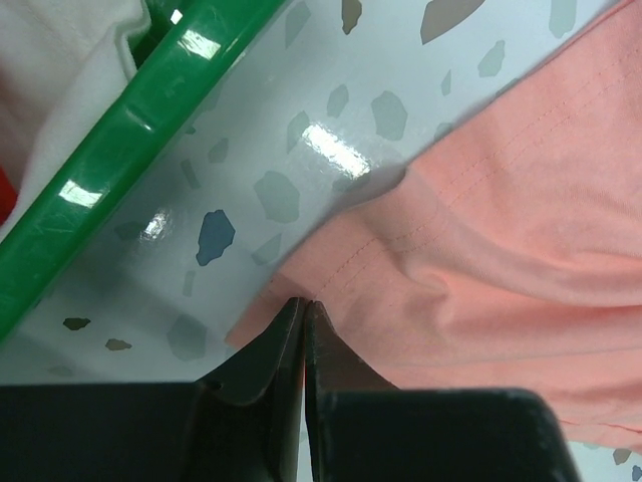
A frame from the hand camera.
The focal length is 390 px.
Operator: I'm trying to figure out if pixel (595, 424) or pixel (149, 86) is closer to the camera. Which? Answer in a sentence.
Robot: Depth-wise, of pixel (595, 424) and pixel (149, 86), the nearer is pixel (149, 86).
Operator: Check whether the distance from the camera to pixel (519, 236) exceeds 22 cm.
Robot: no
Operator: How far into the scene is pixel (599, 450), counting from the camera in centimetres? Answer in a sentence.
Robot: The image puts pixel (599, 450) at a depth of 20.6 cm.
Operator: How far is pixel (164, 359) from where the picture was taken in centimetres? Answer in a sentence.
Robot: Relative to the camera, pixel (164, 359) sits at a depth of 15.2 cm.
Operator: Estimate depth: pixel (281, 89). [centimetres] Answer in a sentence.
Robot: The image puts pixel (281, 89) at a depth of 13.4 cm.
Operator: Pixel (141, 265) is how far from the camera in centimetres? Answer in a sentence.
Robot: The z-distance from the camera to pixel (141, 265) is 14.2 cm.
